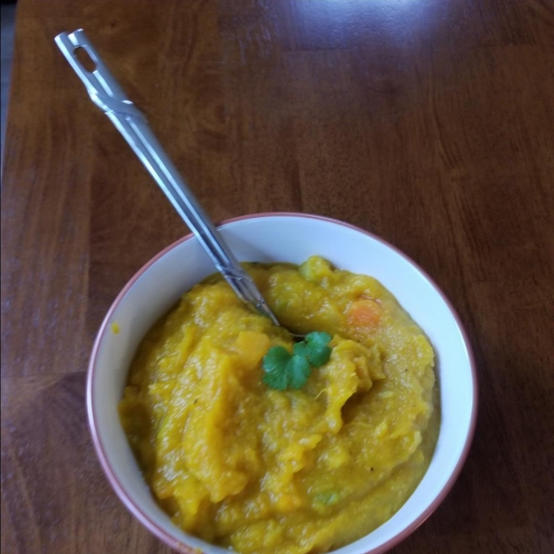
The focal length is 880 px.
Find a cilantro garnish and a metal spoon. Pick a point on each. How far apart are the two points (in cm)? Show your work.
Cilantro garnish: pixel (295, 362), depth ≈ 31.4 cm
Metal spoon: pixel (161, 167), depth ≈ 32.4 cm
Offset across the image ≈ 8.6 cm
Depth offset = 32.4 - 31.4 = 1.0 cm
Distance = √(offset across the image² + depth offset²) = √(8.6² + 1.0²) = 8.7 cm
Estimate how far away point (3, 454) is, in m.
0.351
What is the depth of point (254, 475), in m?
0.303
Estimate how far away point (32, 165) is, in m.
0.403
